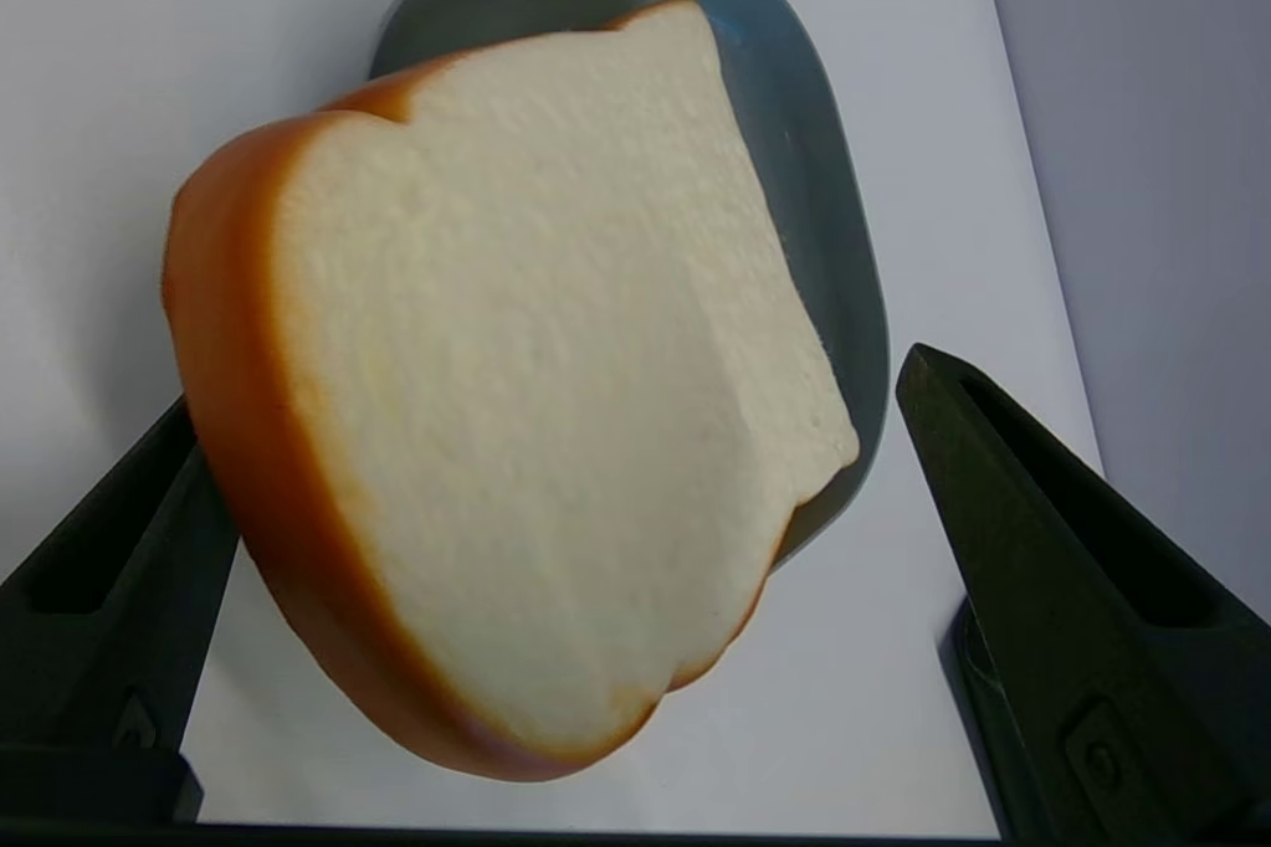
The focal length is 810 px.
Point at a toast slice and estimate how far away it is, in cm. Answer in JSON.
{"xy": [510, 389], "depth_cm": 10.7}
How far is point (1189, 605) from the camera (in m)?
0.08
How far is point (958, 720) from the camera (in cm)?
31.3
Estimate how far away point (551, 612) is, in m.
0.11
